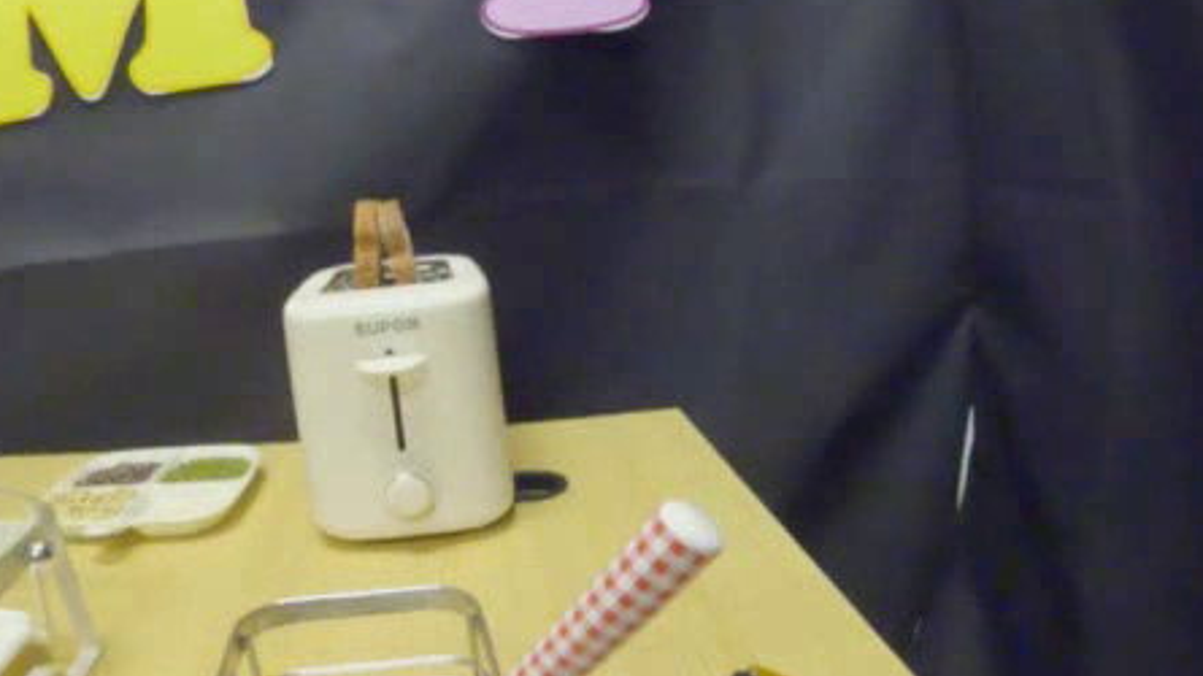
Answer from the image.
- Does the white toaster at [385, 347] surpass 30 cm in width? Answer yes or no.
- no
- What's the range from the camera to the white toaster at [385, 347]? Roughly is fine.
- The camera is 0.46 m from the white toaster at [385, 347].
